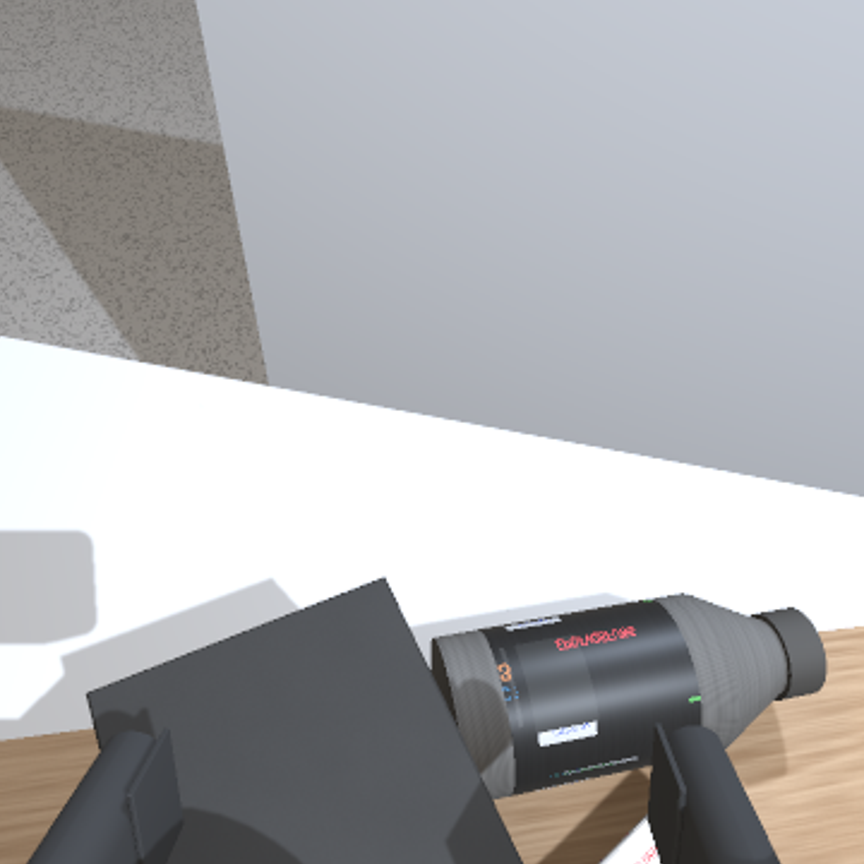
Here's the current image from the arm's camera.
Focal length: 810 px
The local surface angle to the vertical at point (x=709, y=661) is 77 degrees.
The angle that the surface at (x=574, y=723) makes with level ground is 35 degrees.
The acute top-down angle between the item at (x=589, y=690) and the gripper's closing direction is 12 degrees.
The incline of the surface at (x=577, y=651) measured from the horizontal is 11 degrees.
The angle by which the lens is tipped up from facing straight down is 38 degrees.
